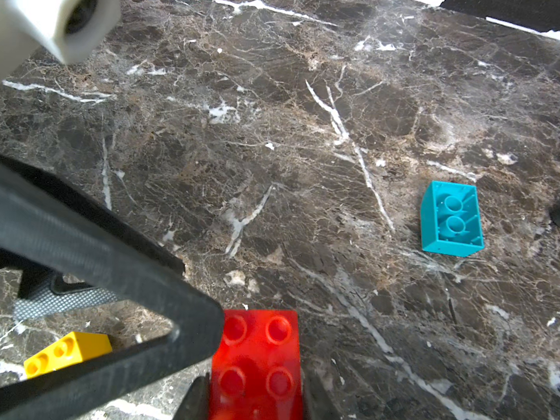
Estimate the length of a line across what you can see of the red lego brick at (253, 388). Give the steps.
Real size ≈ 2.9 cm
Opposite edges: (210, 388), (301, 388)
Size in the image = 301 - 210 = 91 px
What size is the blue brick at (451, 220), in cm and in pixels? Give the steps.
Real size ≈ 5.2 cm
Opposite edges: (450, 182), (453, 255)
Size in the image = √((453 - 450)² + (255 - 182)²) = 73 px
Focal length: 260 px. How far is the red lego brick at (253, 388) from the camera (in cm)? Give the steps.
Distance from the camera = focal length · real size / size in the image = 260 · 2.9 / 91 = 8.3 cm
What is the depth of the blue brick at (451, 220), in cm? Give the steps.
Distance from the camera = focal length · real size / size in the image = 260 · 5.2 / 73 = 18.5 cm
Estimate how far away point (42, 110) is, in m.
0.277
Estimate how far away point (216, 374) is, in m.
0.088
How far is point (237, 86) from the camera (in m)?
0.278
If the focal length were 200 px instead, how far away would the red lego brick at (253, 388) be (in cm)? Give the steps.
Distance from the camera = focal length · real size / size in the image = 200 · 2.9 / 91 = 6.4 cm
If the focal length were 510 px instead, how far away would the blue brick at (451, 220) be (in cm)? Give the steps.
Distance from the camera = focal length · real size / size in the image = 510 · 5.2 / 73 = 36.3 cm
